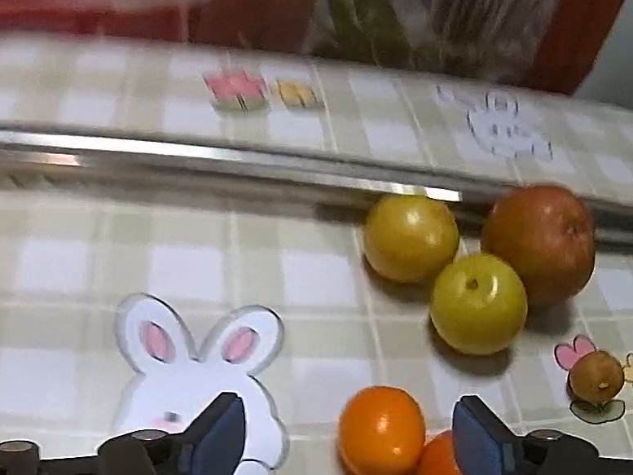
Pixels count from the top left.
Straight-line distance, the yellow fruit located at <411, 235> to the small brown fruit located at <596, 379>: 4 in.
The camera sees the small brown fruit located at <596, 379> at a depth of 10 in.
